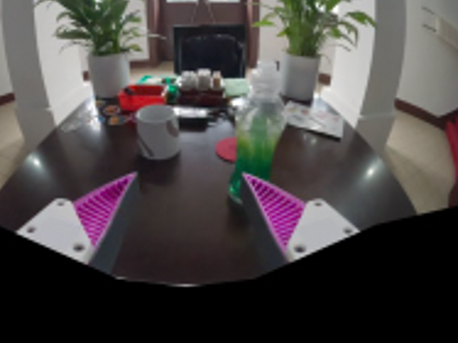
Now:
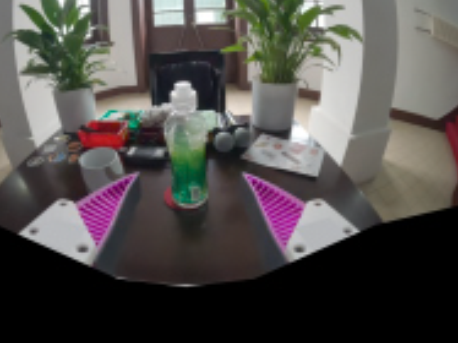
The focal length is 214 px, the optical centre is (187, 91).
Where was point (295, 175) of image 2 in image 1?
[322, 135]
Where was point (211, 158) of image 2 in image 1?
hidden
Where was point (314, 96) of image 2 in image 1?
[324, 79]
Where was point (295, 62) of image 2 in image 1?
[317, 40]
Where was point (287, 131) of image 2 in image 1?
[310, 101]
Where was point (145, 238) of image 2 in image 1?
[207, 187]
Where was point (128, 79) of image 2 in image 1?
[140, 53]
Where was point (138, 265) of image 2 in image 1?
[205, 213]
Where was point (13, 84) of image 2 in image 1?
[32, 55]
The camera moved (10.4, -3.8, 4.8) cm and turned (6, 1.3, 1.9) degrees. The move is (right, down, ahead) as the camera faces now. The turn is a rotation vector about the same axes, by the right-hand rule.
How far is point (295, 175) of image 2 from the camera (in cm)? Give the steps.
In image 1: (322, 135)
Lens distortion: too large to triangulate
Estimated depth: about 42.0 cm
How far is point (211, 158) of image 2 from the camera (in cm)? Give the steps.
In image 1: hidden, so can't triangulate
Estimated depth: about 53.1 cm
